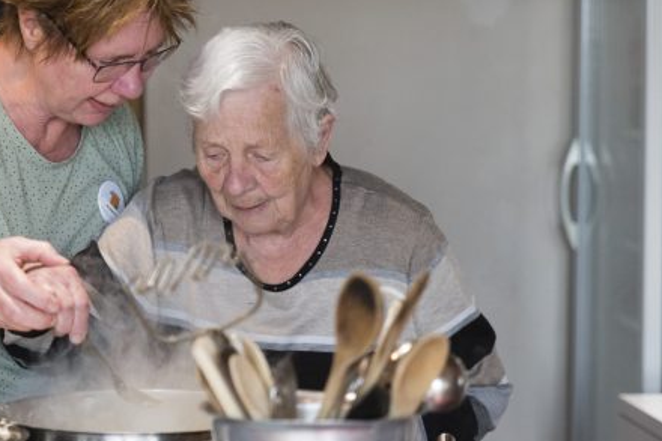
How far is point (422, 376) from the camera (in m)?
1.836
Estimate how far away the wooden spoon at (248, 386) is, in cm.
187.0
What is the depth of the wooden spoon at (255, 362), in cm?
189.4
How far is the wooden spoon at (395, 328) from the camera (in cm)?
185.7
